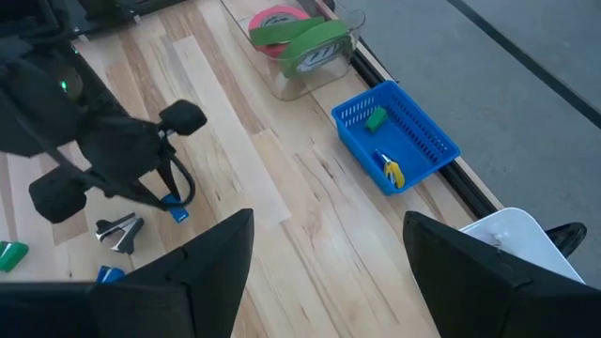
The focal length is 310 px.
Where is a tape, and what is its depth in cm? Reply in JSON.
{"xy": [315, 47], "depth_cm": 43.0}
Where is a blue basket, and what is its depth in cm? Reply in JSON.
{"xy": [409, 137], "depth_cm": 47.3}
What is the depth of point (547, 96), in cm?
159.2
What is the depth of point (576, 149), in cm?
145.0
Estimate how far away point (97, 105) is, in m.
0.288
